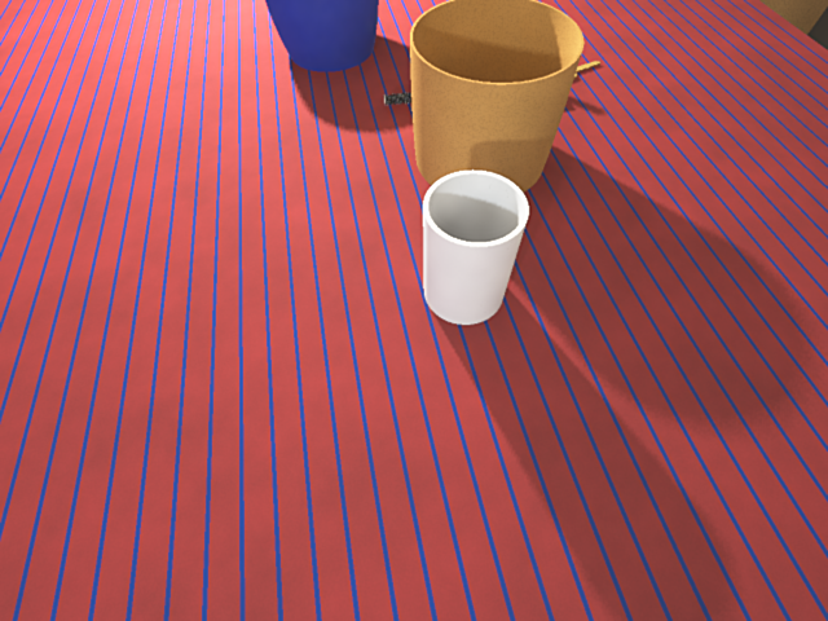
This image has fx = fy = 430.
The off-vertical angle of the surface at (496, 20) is 0°.
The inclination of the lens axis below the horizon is 59°.
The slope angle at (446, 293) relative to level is 89°.
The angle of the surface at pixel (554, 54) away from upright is 0°.
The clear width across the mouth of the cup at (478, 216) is 49 mm.
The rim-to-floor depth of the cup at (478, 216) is 72 mm.
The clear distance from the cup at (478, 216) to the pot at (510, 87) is 53 mm.
